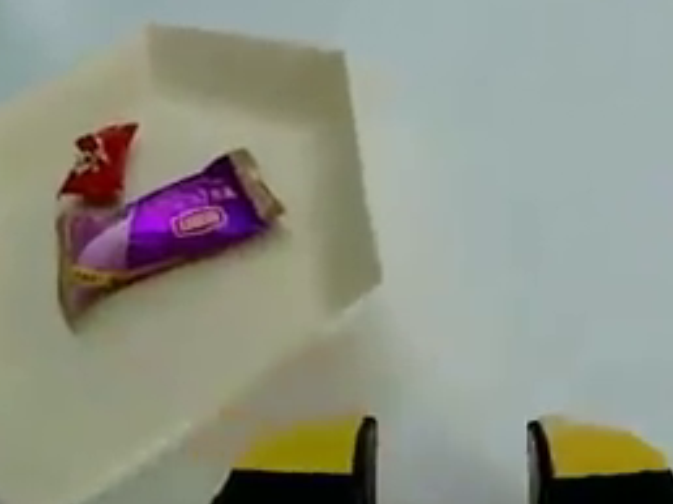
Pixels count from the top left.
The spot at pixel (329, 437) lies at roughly 10.2 cm from the camera.
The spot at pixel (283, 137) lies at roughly 21.9 cm from the camera.
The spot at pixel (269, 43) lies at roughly 21.9 cm from the camera.
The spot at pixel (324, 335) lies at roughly 17.0 cm from the camera.
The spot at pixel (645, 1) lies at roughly 28.4 cm from the camera.
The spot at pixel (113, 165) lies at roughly 21.1 cm from the camera.
